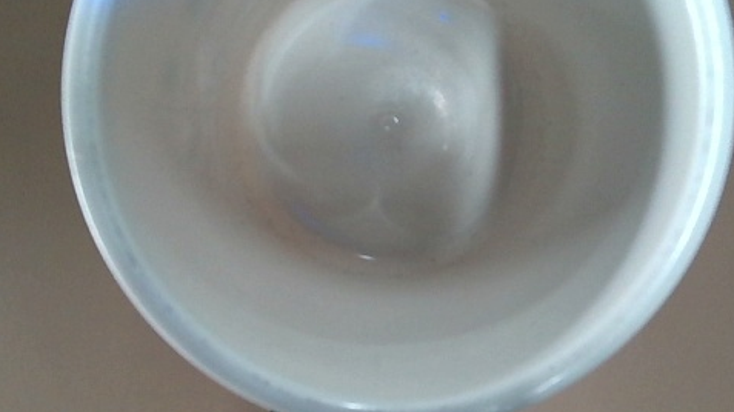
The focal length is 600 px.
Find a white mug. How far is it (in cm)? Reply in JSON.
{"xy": [399, 103], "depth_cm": 16.2}
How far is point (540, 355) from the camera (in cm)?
9.0
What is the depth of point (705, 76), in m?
0.085
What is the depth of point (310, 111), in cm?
16.1
